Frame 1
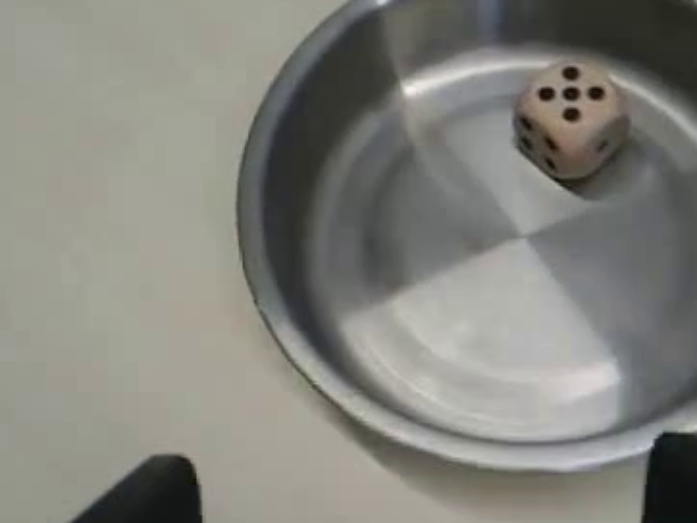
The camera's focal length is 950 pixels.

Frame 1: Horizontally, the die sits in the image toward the right.
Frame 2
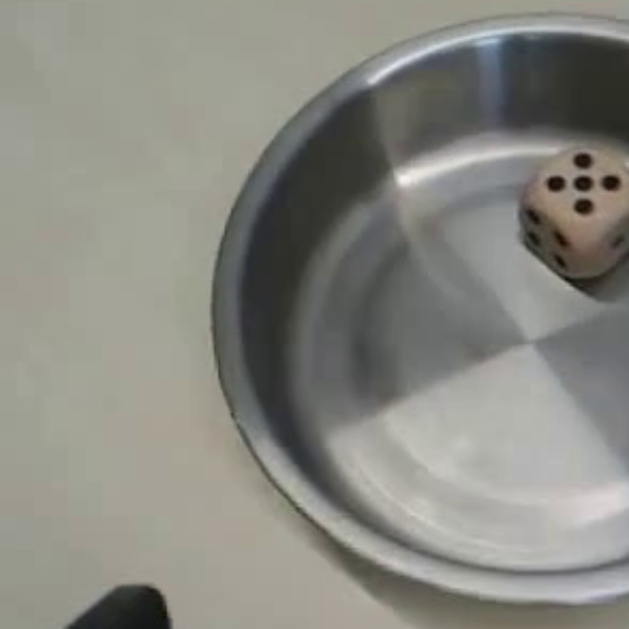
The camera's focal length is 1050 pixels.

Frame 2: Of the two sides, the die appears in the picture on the right.
